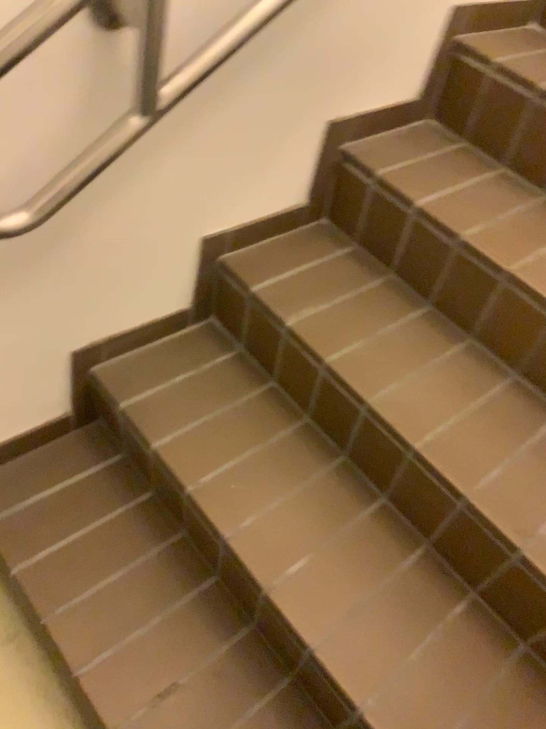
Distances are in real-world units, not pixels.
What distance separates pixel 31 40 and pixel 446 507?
857 millimetres

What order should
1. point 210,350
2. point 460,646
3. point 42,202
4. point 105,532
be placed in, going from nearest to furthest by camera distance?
point 42,202, point 460,646, point 105,532, point 210,350

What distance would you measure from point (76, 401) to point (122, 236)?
383 millimetres

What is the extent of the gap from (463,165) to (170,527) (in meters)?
0.95

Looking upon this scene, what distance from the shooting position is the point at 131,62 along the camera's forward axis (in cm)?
80

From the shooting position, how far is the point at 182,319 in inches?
50.4

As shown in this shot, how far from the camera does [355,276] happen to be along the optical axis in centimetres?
126

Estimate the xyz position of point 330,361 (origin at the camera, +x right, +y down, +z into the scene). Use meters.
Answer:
(0.10, 0.01, 1.09)

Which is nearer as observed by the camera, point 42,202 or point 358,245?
point 42,202

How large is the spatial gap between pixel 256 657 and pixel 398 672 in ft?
0.86

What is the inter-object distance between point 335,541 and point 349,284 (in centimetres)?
50

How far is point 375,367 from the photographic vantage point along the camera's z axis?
3.56ft

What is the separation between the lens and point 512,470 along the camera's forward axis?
99 centimetres

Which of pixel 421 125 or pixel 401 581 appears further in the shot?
pixel 421 125

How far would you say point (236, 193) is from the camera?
1121 millimetres

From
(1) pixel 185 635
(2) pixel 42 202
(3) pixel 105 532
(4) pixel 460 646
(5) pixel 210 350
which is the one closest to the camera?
(2) pixel 42 202

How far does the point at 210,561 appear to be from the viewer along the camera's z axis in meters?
1.13

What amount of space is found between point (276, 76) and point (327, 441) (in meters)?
0.65

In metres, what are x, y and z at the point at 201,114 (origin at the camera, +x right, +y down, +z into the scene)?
(-0.11, -0.38, 0.96)

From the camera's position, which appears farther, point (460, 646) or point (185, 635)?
point (185, 635)

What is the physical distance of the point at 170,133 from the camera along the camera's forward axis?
96 centimetres

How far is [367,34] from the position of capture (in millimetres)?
1045

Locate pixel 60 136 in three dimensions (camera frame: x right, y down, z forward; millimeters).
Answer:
(-279, -289, 805)
